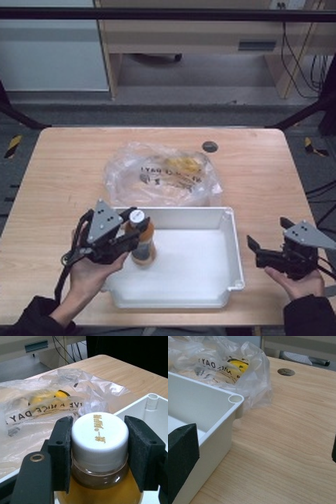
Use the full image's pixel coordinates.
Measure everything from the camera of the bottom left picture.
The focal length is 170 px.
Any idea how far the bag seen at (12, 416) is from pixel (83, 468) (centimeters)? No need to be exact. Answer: 29 centimeters.
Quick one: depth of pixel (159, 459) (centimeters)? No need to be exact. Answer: 7 centimeters.
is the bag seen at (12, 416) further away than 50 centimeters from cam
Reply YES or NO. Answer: NO.
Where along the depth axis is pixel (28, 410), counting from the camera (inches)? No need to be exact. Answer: 14 inches.
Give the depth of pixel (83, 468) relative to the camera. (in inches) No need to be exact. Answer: 3 inches.
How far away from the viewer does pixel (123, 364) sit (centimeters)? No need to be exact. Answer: 60 centimeters.
